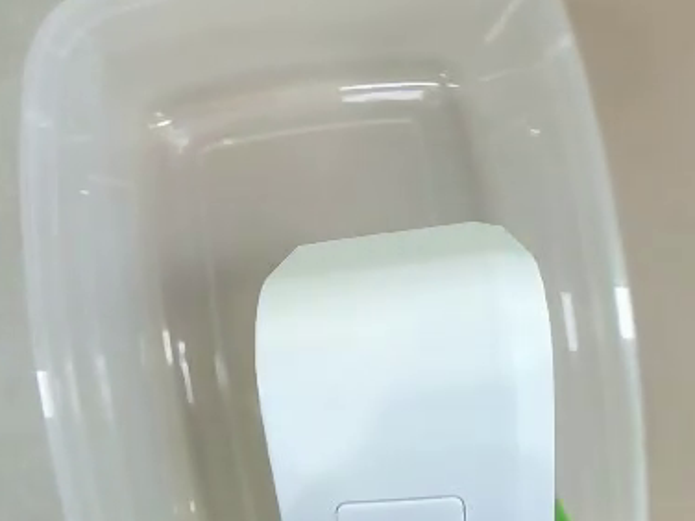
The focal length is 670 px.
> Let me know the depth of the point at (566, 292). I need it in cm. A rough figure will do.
That's 26 cm.
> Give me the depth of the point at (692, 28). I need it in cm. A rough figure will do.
Approximately 34 cm.
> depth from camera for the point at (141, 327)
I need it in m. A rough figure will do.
Estimated at 0.32 m.
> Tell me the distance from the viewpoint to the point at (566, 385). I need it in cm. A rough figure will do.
Looks like 26 cm.
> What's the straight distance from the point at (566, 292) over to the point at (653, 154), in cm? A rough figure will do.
Somewhere around 13 cm.
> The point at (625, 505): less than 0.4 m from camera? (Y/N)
Y
